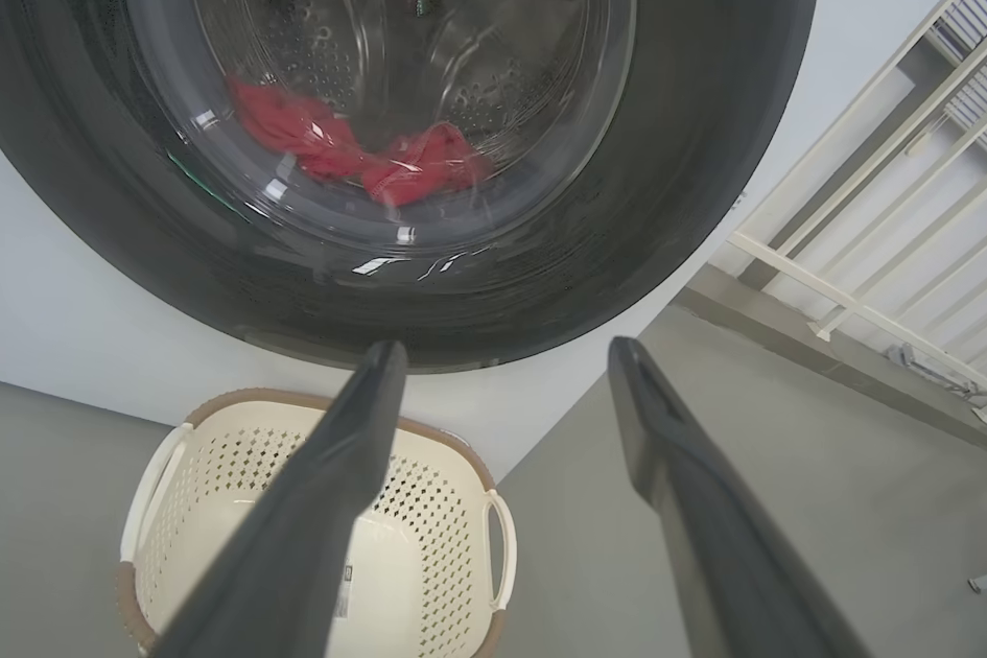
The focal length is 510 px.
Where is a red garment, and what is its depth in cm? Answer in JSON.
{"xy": [428, 163], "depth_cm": 44.3}
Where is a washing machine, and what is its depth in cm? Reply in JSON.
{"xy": [271, 137], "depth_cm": 40.6}
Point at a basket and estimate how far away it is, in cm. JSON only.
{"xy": [419, 609], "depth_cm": 53.1}
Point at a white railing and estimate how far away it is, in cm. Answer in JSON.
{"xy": [939, 309], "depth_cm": 175.2}
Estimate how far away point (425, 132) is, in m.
0.437
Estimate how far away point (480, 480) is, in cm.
52.9
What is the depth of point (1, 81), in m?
0.277
